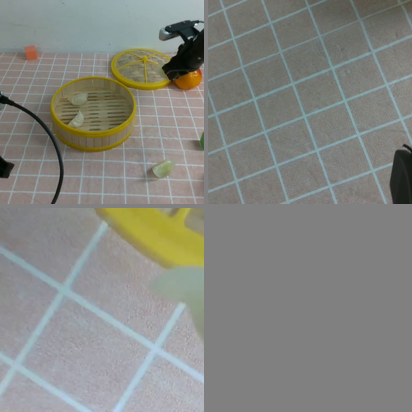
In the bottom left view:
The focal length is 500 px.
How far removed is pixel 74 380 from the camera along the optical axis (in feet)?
0.720

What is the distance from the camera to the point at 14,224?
226 mm

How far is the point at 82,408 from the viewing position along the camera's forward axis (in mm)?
218

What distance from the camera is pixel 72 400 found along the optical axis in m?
0.218

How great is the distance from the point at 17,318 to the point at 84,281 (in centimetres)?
3.4

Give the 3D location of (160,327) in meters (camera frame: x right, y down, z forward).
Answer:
(0.026, 0.008, 0.222)

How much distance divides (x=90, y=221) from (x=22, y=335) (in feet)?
0.196

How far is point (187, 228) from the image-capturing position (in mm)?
214

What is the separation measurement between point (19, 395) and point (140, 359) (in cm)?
5.6

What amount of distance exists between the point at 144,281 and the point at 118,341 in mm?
29

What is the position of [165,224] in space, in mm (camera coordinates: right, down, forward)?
(27, -36, 213)

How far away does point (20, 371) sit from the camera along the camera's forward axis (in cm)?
22.0

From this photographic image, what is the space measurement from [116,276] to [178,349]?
4.2 cm

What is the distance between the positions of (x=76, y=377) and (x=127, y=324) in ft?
0.107

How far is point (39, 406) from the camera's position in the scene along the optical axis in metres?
0.218

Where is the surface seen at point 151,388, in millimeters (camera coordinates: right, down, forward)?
(22, 34, 219)

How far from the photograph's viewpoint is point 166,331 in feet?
0.729

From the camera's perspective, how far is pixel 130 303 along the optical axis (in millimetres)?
223
